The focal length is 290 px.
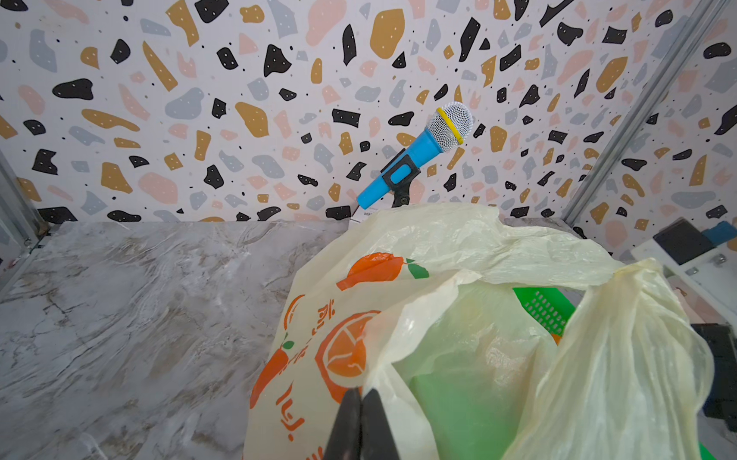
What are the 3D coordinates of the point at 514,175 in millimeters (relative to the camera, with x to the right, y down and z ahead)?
(358, -123, 719)

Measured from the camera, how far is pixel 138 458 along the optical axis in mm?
271

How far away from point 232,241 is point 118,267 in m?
0.17

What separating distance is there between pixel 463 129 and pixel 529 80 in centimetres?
34.5

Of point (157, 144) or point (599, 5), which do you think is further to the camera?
point (599, 5)

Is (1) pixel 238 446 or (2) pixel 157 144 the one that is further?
(2) pixel 157 144

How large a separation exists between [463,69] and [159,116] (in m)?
0.52

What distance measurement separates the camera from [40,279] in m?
0.40

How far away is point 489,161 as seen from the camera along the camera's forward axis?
0.68 metres

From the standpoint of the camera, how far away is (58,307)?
0.37m

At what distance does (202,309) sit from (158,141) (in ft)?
0.89

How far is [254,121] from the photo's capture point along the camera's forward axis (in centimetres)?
49.6

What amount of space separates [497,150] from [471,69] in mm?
192

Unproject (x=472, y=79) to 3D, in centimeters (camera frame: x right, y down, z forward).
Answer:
(19.3, -26.2, 55.6)

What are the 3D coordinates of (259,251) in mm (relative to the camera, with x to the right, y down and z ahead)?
(-197, 38, 514)

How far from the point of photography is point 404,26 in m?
0.48

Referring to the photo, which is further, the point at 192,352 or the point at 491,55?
the point at 491,55

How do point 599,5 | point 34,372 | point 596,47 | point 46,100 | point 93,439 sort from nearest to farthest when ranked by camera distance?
point 93,439, point 34,372, point 46,100, point 599,5, point 596,47

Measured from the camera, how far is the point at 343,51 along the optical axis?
1.557 feet

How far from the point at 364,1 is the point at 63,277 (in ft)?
1.90

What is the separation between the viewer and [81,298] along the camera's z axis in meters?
0.39

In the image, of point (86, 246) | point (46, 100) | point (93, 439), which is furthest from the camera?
point (86, 246)

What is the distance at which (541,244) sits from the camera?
243 mm
